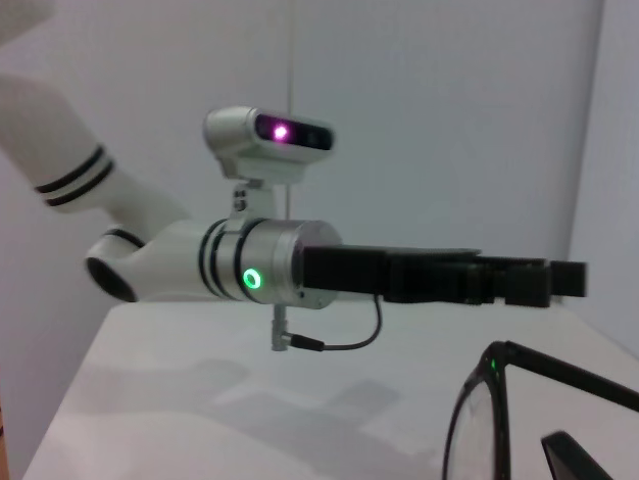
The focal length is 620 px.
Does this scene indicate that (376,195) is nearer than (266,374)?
No

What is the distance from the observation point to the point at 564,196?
762mm

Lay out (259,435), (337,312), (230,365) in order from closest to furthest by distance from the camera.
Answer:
(259,435), (230,365), (337,312)

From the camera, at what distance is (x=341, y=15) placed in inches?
26.77

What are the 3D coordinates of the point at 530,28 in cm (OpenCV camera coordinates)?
(23.7, -23.9, 70.1)

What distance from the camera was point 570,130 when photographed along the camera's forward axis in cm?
73.9

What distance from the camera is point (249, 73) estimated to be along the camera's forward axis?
0.695 metres

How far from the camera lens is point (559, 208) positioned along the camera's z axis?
767 millimetres

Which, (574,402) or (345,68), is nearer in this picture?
(574,402)

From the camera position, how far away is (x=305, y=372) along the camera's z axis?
23.21 inches

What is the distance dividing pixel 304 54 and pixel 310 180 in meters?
0.143

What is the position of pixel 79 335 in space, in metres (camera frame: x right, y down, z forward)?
(-0.301, 0.120, 0.784)

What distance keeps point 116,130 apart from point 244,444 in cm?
40.2

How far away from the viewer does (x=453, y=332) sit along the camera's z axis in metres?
0.682

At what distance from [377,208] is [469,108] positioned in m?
0.159

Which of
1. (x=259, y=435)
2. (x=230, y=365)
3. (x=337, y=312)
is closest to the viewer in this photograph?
(x=259, y=435)

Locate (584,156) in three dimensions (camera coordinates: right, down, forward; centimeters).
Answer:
(31.4, -9.9, 73.5)

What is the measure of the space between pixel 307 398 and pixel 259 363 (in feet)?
0.263

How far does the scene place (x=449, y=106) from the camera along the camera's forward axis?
722 millimetres

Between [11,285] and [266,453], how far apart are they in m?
0.453

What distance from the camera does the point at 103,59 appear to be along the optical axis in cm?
68.2

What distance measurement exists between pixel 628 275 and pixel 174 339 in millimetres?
485

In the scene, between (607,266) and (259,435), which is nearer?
(259,435)
